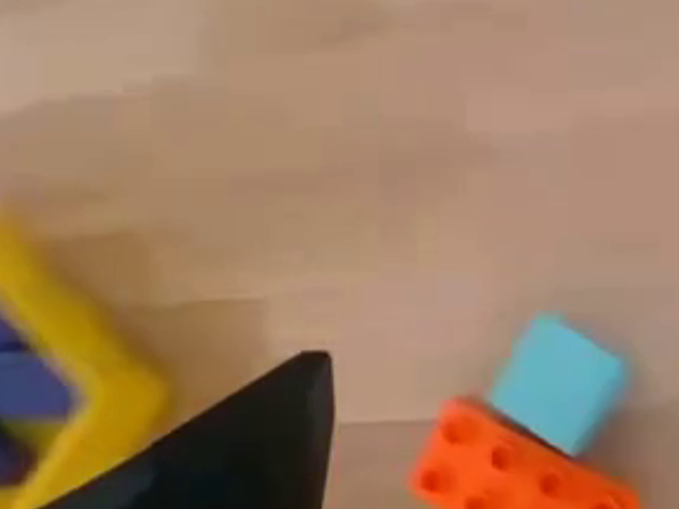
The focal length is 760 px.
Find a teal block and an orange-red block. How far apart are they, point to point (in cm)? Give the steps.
Teal block: at (554, 384), depth ≈ 21.8 cm
Orange-red block: at (526, 498), depth ≈ 22.5 cm
Gap in the image plane ≈ 3.6 cm
Depth gap = 22.5 − 21.8 = 0.7 cm
Total distance = √(gap in the image plane² + depth gap²) = √(3.6² + 0.7²) = 3.7 cm
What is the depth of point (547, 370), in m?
0.219
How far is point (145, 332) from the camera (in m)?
0.299
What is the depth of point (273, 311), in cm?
28.0
